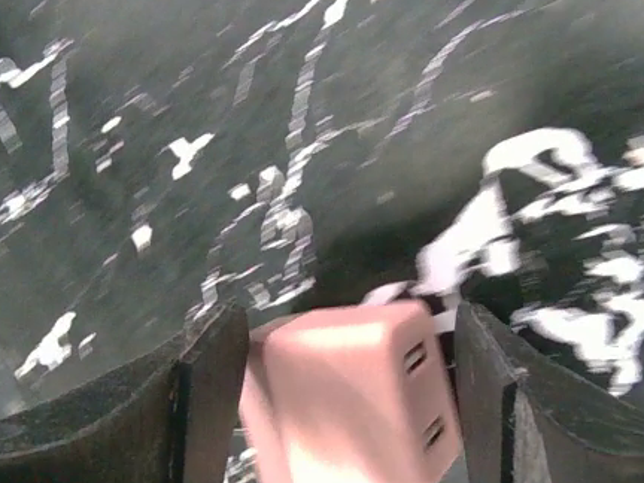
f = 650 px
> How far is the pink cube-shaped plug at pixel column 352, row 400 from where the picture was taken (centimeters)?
14.1 centimeters.
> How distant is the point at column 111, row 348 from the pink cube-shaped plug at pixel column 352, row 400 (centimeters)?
Just about 11.5 centimeters.
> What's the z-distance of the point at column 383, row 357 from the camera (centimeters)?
About 13.6 centimeters.
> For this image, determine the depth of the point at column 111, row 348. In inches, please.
Depth: 8.9 inches.
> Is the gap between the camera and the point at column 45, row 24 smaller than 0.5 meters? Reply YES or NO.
YES
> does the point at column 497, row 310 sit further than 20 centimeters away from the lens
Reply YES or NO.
NO
